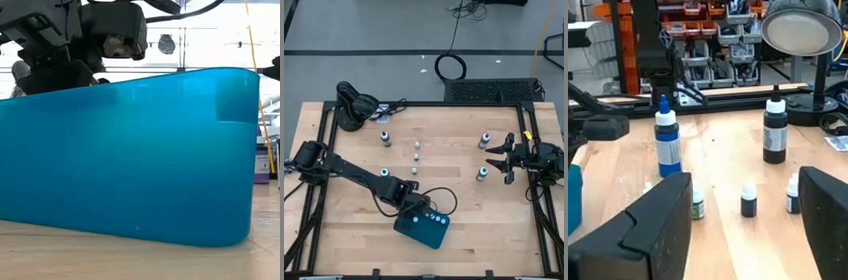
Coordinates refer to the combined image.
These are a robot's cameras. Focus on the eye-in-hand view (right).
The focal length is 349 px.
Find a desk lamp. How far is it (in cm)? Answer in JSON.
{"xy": [804, 21], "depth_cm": 52.9}
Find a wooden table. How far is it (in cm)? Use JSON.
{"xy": [743, 237], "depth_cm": 38.2}
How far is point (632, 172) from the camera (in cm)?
52.9
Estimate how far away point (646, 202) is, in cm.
7.7
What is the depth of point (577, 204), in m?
0.403
